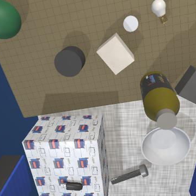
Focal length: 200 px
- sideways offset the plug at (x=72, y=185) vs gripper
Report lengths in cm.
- 8.9 cm left, more or less.
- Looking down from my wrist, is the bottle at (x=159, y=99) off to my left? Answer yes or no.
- No.
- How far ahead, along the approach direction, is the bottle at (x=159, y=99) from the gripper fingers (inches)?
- 8.6 in forward.
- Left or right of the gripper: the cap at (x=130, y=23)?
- For the cap at (x=130, y=23), it's right.
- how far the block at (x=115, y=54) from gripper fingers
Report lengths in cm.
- The fingertips are 29.6 cm from the block at (x=115, y=54).
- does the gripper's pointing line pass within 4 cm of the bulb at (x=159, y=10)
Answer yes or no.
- No.
